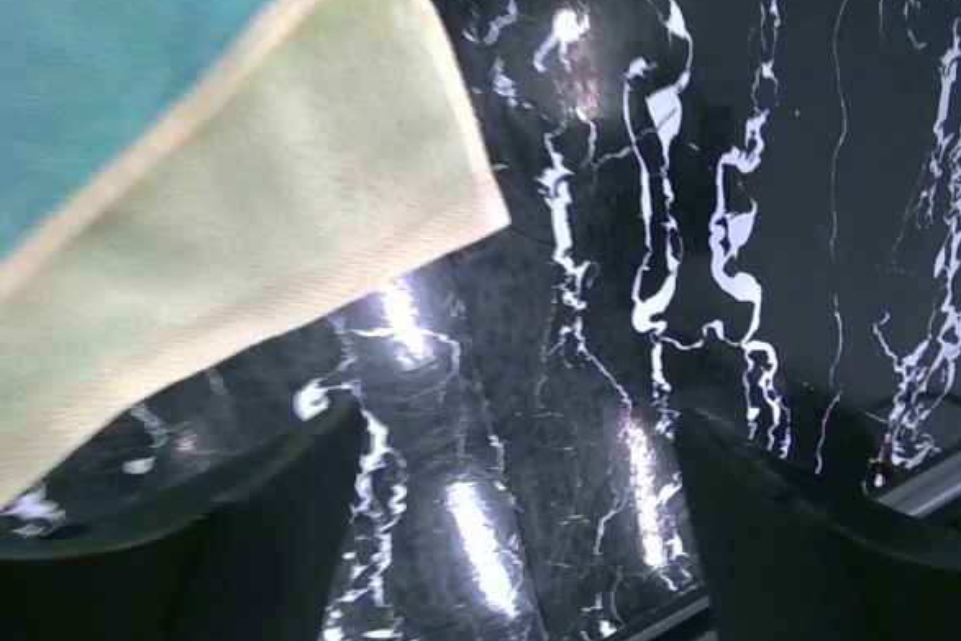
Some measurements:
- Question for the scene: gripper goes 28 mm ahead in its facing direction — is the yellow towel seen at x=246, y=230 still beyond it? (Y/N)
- Y
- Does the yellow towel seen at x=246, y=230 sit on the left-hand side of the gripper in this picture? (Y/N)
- Y
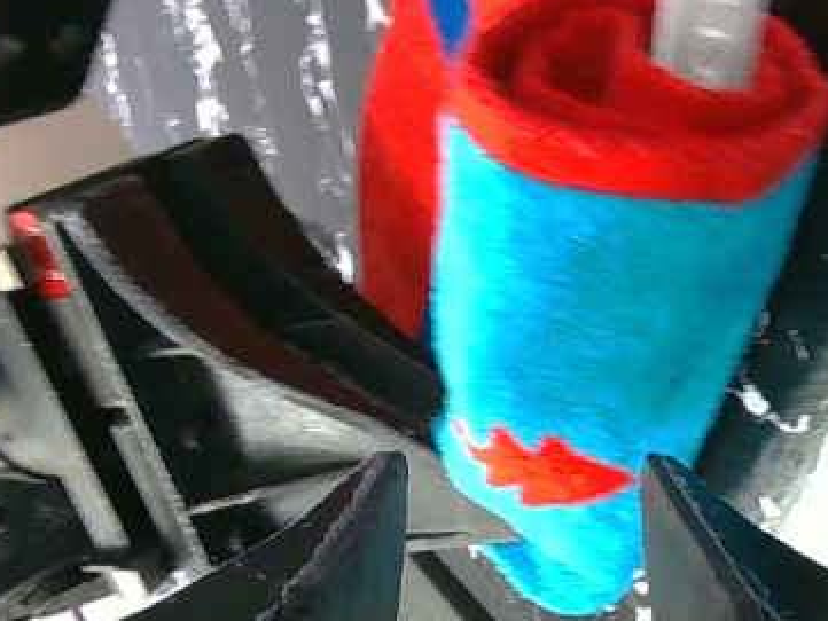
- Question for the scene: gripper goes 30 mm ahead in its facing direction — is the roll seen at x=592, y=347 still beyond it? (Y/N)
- N
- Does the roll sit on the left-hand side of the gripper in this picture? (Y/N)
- N
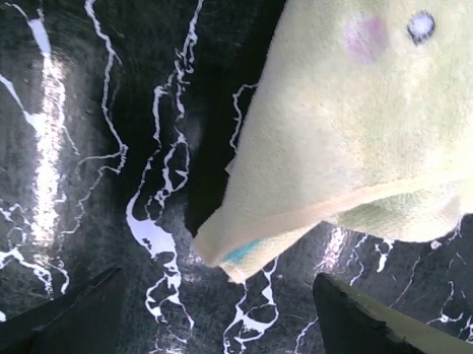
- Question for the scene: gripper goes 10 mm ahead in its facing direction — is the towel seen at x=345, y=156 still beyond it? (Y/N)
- Y
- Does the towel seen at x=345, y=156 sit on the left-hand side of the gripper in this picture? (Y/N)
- N
